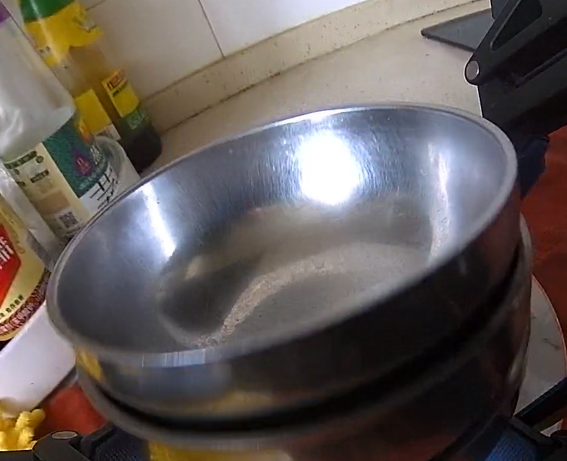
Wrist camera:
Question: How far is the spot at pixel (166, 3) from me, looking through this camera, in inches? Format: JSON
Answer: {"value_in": 17.0}

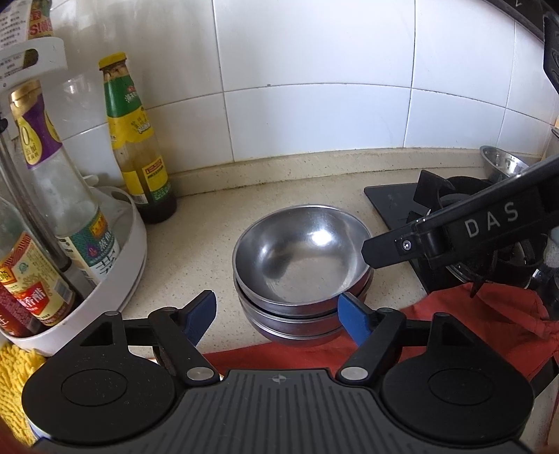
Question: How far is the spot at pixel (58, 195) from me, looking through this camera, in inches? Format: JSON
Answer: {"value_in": 6.8}

